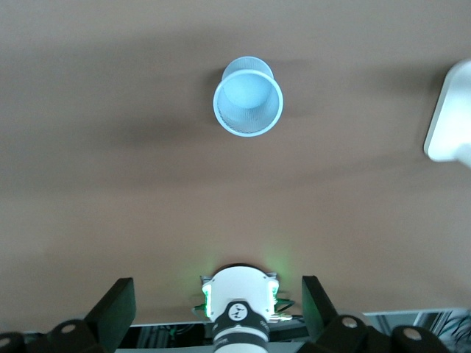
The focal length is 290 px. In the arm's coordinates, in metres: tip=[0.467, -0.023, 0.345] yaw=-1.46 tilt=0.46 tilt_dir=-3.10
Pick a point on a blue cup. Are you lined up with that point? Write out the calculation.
Blue cup: pixel (249, 98)
Going straight down, the gripper lands at: (234, 98)
Gap right in the image ~ 0.022 m
Gap up in the image ~ 0.001 m
Image right, in the arm's axes = (cos(yaw), sin(yaw)) = (cos(-1.46), sin(-1.46)) = (0.111, -0.994)
Image up, in the arm's axes = (-sin(yaw), cos(yaw)) = (0.994, 0.111)
Move = gap right * image right + gap up * image up = 0.022 * (0.111, -0.994) + 0.001 * (0.994, 0.111) = (0.003, -0.022) m
Target = tip + move = (0.467, -0.023) + (0.003, -0.022) = (0.470, -0.045) m
Length of the move = sqrt(0.003**2 + (-0.022)**2) = 0.022 m
Lined up (within 0.02 m)? 0.022 >= 0.02, so no
